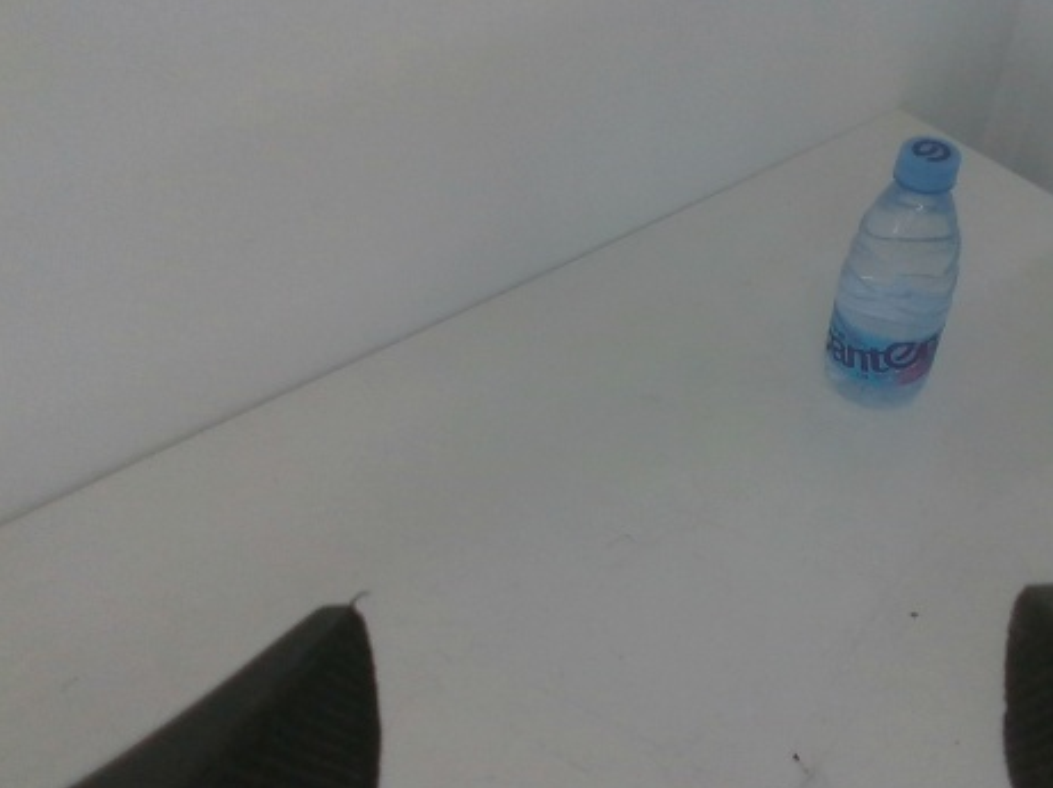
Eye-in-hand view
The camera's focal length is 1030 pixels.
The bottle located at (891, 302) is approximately 5.9 centimeters in width.
